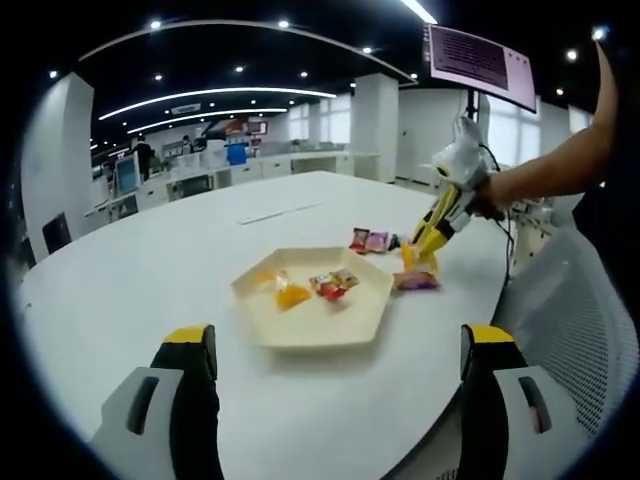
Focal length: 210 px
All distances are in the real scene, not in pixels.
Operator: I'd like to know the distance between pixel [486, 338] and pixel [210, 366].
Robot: 133 mm.
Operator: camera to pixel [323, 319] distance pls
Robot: 252 mm.
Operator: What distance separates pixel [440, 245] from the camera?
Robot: 305 mm.
